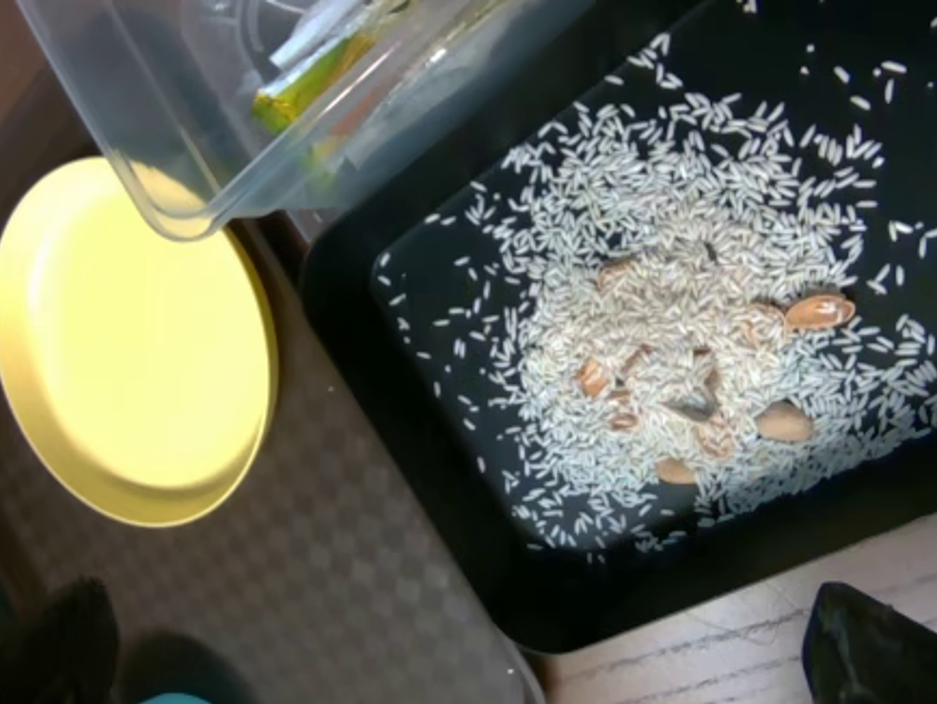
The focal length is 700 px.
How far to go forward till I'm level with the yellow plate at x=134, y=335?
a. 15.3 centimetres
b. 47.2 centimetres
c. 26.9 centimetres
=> c. 26.9 centimetres
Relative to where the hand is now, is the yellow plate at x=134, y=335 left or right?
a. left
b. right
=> a. left
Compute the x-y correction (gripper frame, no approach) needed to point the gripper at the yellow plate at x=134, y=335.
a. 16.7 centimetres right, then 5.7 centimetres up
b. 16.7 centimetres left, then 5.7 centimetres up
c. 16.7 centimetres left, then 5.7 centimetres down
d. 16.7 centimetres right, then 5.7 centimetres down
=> c. 16.7 centimetres left, then 5.7 centimetres down
